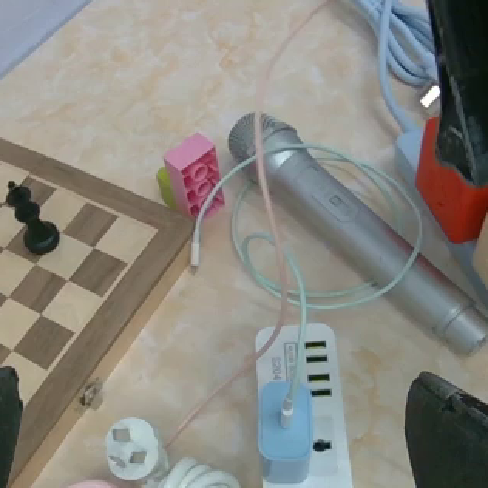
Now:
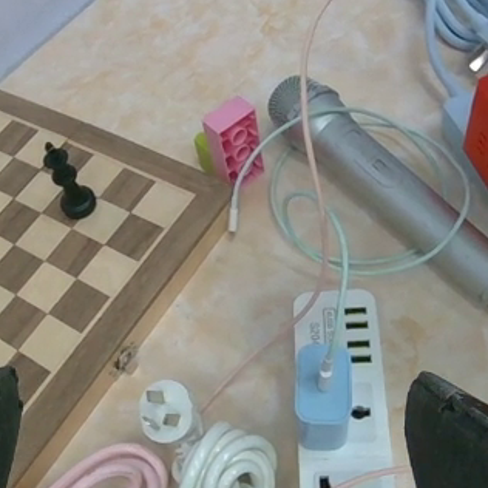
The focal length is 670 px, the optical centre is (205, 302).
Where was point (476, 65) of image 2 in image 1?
[427, 101]
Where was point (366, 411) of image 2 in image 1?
[327, 444]
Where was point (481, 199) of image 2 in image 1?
[433, 233]
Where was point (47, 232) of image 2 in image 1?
[10, 268]
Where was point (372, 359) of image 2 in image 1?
[333, 391]
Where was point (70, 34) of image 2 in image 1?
[31, 66]
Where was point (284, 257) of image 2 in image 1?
[246, 290]
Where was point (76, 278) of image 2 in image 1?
[40, 314]
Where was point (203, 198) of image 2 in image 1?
[165, 233]
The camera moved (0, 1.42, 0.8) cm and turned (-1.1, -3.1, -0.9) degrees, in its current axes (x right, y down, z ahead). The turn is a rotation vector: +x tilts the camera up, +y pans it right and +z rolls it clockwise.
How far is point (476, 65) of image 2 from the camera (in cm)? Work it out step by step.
In image 1: (427, 101)
Lens distortion: small
Without the rotation = (427, 101) rotated by (1.1, 3.1, 0.9) degrees = (473, 87)
Parallax in y = 87 − 65 = 22 px
Pixels from centre = 87 − 302 = -215 px
Depth = (focal length × move down − pixels from centre × move ahead) / parallax = (670 × 1.42 − (-215) × 0.8) / 22 = (951.4 − (-172)) / 22 = 1123.4 / 22 = 51.1 cm
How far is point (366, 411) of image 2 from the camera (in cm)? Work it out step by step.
In image 1: (327, 444)
Lens distortion: small
Without the rotation = (327, 444) rotated by (1.1, 3.1, 0.9) degrees = (362, 434)
Parallax in y = 434 − 411 = 23 px
Pixels from centre = 434 − 302 = 132 px
Depth = (focal length × move down − pixels from centre × move ahead) / parallax = (670 × 1.42 − 132 × 0.8) / 23 = (951.4 − 105.6) / 23 = 845.8 / 23 = 36.8 cm
